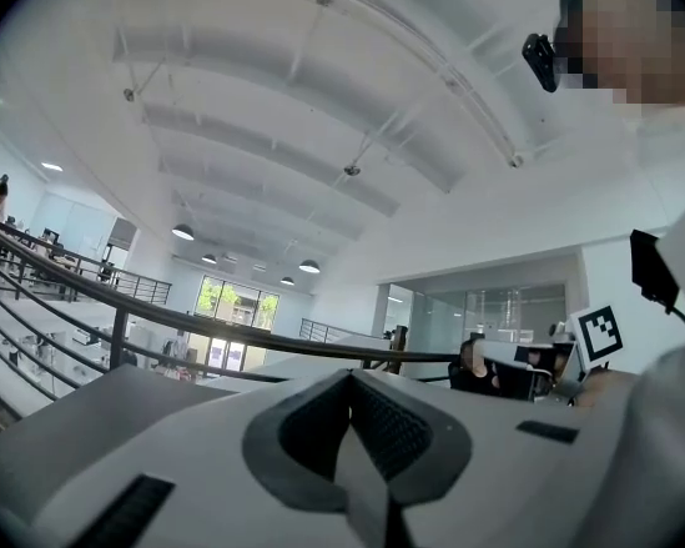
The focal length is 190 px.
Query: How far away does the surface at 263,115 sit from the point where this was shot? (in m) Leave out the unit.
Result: 2.34
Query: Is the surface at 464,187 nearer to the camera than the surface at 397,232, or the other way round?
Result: surface at 464,187
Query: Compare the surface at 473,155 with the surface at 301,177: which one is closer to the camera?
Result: surface at 473,155
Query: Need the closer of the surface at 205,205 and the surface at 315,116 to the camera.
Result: surface at 315,116
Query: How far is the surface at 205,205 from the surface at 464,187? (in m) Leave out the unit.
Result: 6.38
